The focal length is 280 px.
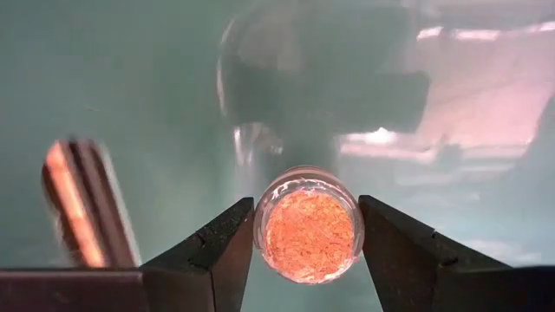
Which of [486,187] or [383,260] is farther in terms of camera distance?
[486,187]

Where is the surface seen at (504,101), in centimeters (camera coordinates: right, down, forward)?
(10.9, -2.8, 13.5)

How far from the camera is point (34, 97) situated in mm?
169

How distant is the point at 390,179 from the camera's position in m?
0.160

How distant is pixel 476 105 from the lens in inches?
5.41

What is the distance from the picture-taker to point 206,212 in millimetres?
182

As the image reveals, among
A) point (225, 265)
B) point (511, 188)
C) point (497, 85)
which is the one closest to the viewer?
point (225, 265)

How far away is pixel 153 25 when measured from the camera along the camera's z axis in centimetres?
14.1

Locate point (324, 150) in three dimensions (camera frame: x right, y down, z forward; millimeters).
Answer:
(25, -5, 156)

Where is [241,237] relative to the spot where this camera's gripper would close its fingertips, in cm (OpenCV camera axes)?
(-2.1, 0.4, -2.7)

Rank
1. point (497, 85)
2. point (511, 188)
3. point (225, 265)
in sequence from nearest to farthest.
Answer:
point (225, 265) < point (497, 85) < point (511, 188)

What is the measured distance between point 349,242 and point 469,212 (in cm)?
11.3

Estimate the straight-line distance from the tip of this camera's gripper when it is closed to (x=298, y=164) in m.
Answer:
0.054

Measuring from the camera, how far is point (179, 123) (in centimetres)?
16.0

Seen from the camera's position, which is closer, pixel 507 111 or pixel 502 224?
pixel 507 111

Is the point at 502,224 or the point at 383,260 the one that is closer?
the point at 383,260

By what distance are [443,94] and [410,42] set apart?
0.101 ft

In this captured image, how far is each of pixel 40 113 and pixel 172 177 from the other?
9.1cm

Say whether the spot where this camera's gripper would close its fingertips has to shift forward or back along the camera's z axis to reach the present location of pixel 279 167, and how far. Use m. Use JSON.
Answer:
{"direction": "forward", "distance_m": 0.054}

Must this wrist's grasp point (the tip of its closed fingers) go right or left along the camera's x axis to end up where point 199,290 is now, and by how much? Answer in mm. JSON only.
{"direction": "left", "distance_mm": 26}

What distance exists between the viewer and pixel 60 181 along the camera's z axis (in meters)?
0.190

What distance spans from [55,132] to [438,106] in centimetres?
22.5

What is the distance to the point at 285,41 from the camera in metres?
0.136

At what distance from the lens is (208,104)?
0.153 meters

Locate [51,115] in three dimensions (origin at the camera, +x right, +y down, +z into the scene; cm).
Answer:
(-14.1, -2.7, 17.2)

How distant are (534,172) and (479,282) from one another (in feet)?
0.470

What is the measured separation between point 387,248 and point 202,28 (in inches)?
5.00
